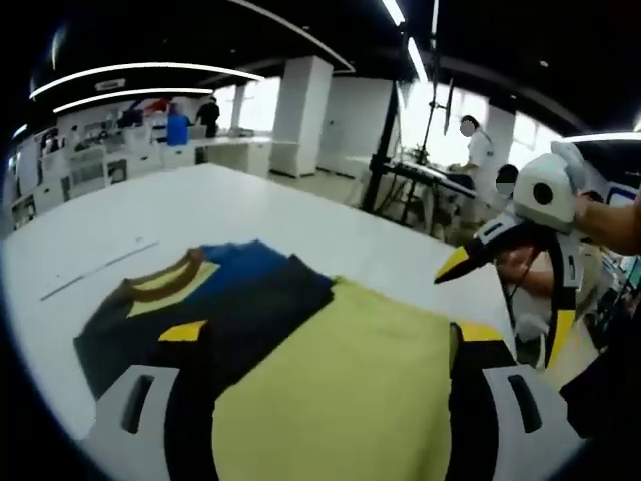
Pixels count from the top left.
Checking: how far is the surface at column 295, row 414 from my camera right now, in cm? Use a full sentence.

The surface at column 295, row 414 is at a depth of 12.1 cm.

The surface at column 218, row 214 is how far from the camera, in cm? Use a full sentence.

The distance from the camera to the surface at column 218, row 214 is 40.8 cm.

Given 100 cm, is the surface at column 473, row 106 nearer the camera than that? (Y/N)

N

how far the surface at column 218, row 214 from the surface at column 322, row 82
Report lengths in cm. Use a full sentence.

The estimated distance from the surface at column 322, row 82 to the surface at column 218, row 214 is 450.9 cm.

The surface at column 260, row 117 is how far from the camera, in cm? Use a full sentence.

The surface at column 260, row 117 lies at roughly 476.4 cm from the camera.

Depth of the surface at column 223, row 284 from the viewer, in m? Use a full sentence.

The depth of the surface at column 223, row 284 is 0.233 m.

